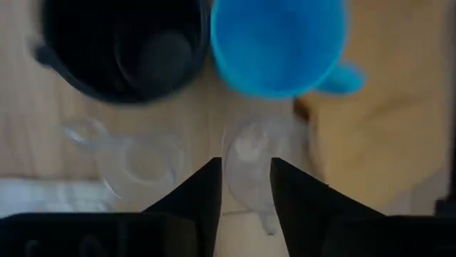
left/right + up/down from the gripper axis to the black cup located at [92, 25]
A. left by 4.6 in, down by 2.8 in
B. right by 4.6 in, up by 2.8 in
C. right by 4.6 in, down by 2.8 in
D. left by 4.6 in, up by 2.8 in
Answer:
D
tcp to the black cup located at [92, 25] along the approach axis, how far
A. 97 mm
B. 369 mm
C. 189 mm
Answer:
A
